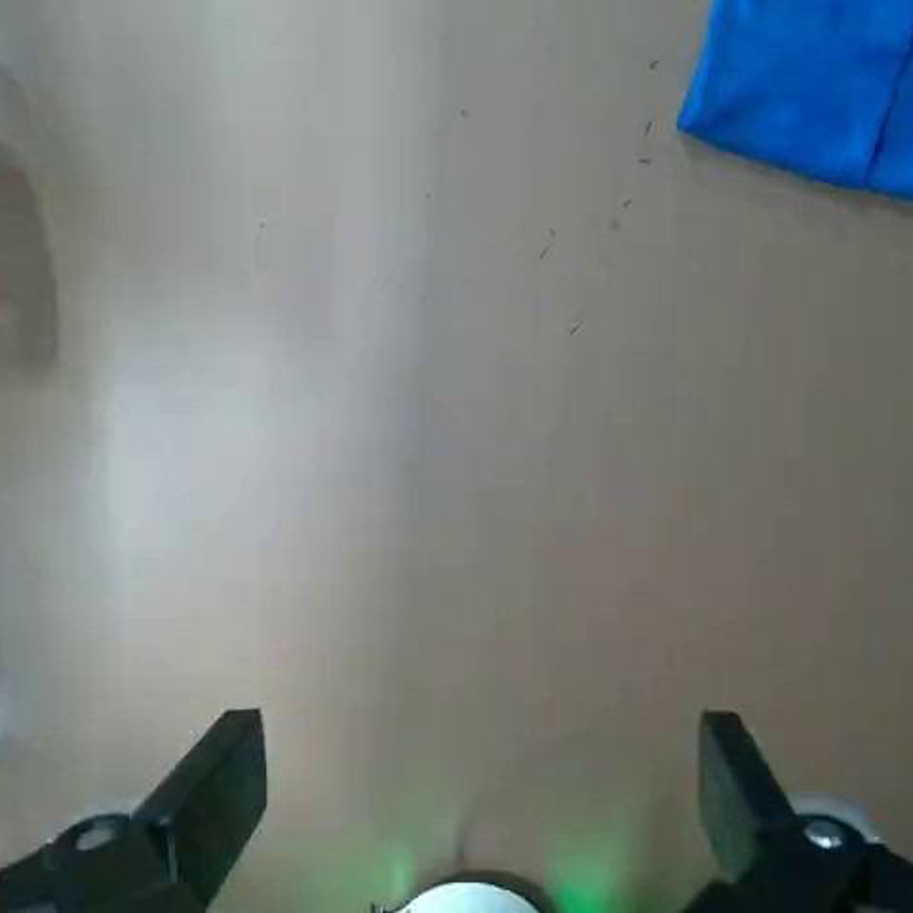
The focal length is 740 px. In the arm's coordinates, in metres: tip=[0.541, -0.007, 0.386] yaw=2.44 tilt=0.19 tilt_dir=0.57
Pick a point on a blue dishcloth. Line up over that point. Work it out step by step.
Blue dishcloth: at (853, 94)
Going straight down, the gripper lands at: (547, 379)
Error right in the picture ≈ 0.186 m
Error up in the picture ≈ 0.178 m
Picture right, in the arm's axes = (cos(yaw), sin(yaw)) = (cos(2.44), sin(2.44)) = (-0.764, 0.645)
Picture up, in the arm's axes = (-sin(yaw), cos(yaw)) = (-0.645, -0.764)
Move = error right · picture right + error up · picture up = 0.186 · (-0.764, 0.645) + 0.178 · (-0.645, -0.764) = (-0.257, -0.016) m
Goal = tip + move = (0.541, -0.007) + (-0.257, -0.016) = (0.284, -0.023) m
Distance to move = √((-0.257)² + (-0.016)²) = 0.257 m
Lined up to begin with (within 0.02 m)? 0.257 ≥ 0.02, so no
